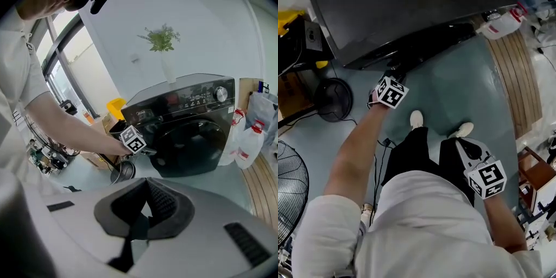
**Question:** How much greater is the camera distance to the spot at pixel column 139, row 172 than to the washing machine at pixel column 199, row 128, in inches?
**Answer:** 28.0

**Question:** Which of the spot at pixel column 212, row 107 and the spot at pixel column 161, row 86 is at the front, depth-wise?
**Answer:** spot at pixel column 212, row 107

**Question:** What's the distance to the spot at pixel column 163, row 92 from the camera position, in inches?
**Answer:** 12.4

**Question:** Compare the depth of the spot at pixel column 204, row 187 and the spot at pixel column 97, row 174; which is closer to the camera?
**Answer:** spot at pixel column 204, row 187

**Question:** From where this photo was taken, how far away is the spot at pixel column 175, row 93, in inches?
**Answer:** 11.3

**Question:** Distance of the washing machine at pixel column 199, row 128 relative to the spot at pixel column 97, row 174, in inches?
**Answer:** 66.4

